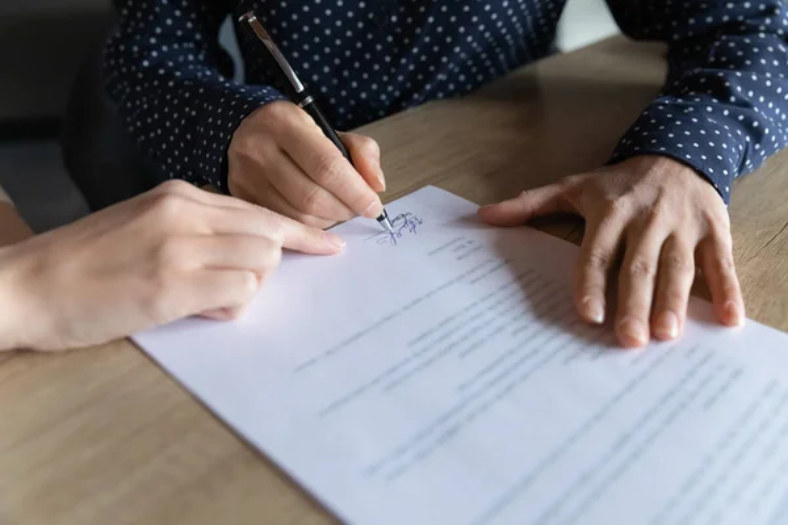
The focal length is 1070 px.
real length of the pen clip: 48mm
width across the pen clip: 5mm
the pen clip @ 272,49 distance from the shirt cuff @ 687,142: 221mm
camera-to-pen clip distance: 539mm
